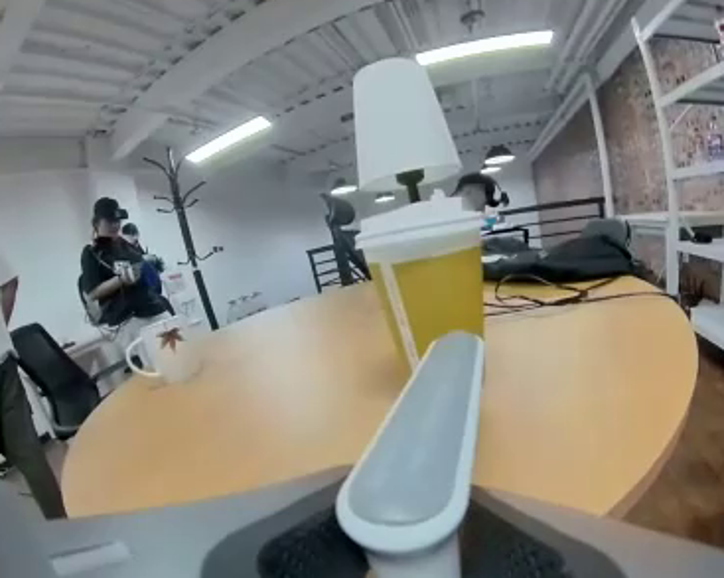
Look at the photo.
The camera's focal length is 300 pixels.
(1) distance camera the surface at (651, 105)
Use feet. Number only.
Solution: 5.4
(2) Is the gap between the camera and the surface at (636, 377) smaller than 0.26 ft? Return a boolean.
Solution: False
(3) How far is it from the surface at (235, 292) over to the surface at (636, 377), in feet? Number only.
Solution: 16.6
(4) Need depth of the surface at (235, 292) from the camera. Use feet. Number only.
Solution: 15.4
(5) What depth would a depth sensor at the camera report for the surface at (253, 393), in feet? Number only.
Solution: 1.0
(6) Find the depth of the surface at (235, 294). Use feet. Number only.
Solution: 15.4
